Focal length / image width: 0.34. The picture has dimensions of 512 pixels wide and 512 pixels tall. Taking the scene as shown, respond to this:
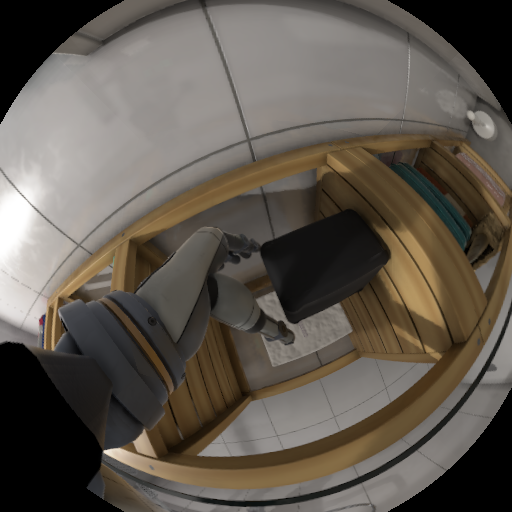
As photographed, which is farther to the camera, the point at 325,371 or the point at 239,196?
the point at 325,371

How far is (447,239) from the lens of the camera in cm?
9.0

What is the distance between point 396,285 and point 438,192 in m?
0.21

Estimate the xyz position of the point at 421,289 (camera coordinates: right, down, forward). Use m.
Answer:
(0.152, 0.031, 0.105)

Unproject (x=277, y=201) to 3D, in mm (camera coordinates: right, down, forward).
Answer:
(34, -87, 266)

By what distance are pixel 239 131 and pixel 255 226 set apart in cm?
16.7

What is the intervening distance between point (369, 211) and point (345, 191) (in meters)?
0.04

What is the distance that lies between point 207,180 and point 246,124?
83mm

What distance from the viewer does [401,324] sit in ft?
0.47

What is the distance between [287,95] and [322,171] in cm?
11.4

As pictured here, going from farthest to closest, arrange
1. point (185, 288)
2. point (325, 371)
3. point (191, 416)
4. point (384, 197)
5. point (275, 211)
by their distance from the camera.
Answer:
point (325, 371)
point (275, 211)
point (191, 416)
point (384, 197)
point (185, 288)

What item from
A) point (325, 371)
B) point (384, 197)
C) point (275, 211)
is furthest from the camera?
point (325, 371)

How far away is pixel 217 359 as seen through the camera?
0.31 m

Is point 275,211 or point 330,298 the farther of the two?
point 275,211

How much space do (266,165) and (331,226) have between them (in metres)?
0.10

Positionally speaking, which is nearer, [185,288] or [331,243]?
[185,288]

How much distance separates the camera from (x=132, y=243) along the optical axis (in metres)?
0.18

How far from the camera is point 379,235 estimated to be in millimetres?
150

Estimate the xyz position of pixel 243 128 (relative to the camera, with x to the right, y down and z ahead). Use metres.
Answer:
(-0.014, -0.140, 0.155)

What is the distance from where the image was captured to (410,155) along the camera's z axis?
24.1 centimetres

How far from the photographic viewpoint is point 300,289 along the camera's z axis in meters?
0.14

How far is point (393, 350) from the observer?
0.17 metres

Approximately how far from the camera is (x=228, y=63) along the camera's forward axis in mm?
87
